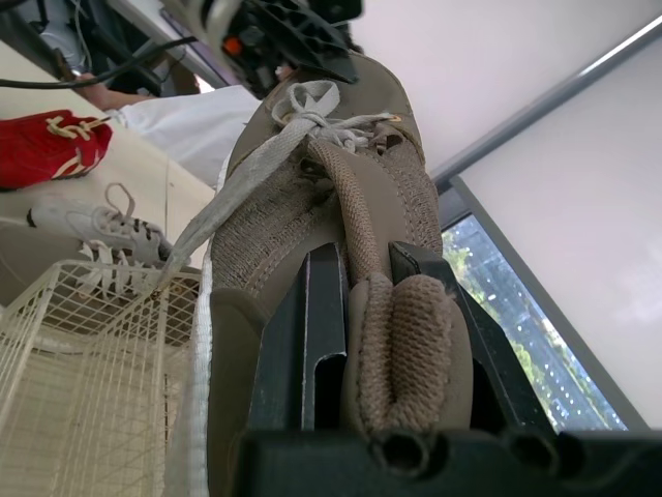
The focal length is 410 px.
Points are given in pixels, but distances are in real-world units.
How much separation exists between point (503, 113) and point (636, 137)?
0.269 m

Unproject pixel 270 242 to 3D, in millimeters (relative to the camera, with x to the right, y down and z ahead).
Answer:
(-18, -1, 120)

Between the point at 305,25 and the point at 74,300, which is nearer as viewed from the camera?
the point at 305,25

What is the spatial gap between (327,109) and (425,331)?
13.1 centimetres

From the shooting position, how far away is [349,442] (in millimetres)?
50

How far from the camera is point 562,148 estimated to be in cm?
88.0

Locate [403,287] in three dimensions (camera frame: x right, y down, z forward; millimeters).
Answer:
(12, 7, 66)

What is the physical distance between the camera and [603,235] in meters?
0.818

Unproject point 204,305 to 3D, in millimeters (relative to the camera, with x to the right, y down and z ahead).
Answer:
(-35, 17, 112)

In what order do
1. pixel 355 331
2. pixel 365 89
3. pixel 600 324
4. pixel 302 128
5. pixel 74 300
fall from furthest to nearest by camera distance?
pixel 600 324
pixel 74 300
pixel 365 89
pixel 302 128
pixel 355 331

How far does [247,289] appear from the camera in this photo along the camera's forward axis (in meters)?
0.109

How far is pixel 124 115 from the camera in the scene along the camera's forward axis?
92.7 centimetres

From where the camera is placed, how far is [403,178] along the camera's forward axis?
13.9 cm

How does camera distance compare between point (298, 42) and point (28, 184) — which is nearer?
point (298, 42)

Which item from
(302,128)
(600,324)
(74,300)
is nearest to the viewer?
(302,128)

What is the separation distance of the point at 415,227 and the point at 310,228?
31 mm

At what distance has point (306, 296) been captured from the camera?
2.84 inches

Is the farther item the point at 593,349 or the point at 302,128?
the point at 593,349

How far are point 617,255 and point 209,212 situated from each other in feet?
2.974

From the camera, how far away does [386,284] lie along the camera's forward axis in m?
0.072

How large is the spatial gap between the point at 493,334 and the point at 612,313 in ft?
2.946

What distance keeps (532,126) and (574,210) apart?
212 millimetres

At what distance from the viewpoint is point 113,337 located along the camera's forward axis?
0.356 m
